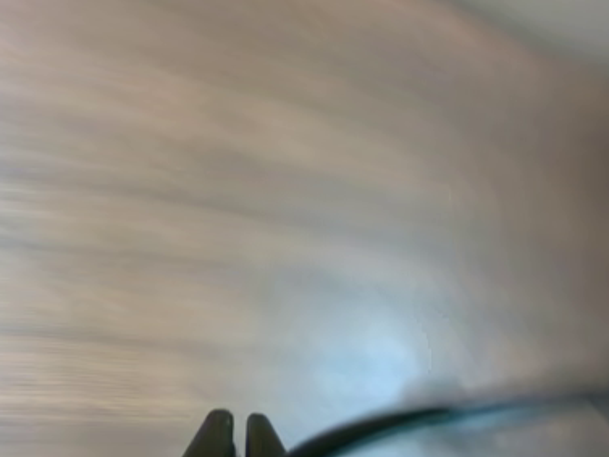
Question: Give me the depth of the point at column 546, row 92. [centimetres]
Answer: approximately 56.9 centimetres

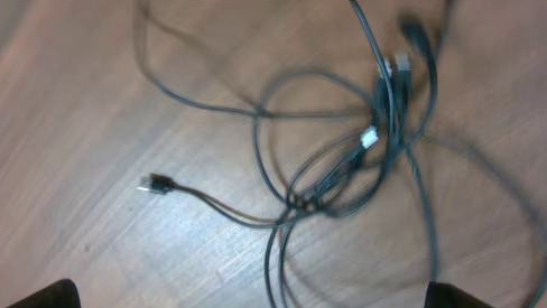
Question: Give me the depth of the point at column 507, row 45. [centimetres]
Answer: approximately 24.4 centimetres

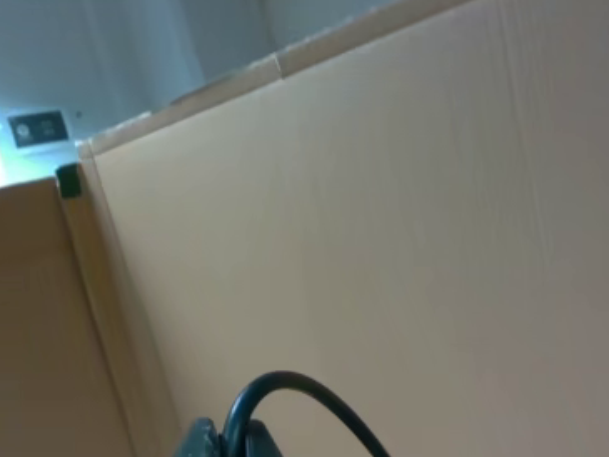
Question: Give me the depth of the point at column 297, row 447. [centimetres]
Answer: approximately 86.9 centimetres

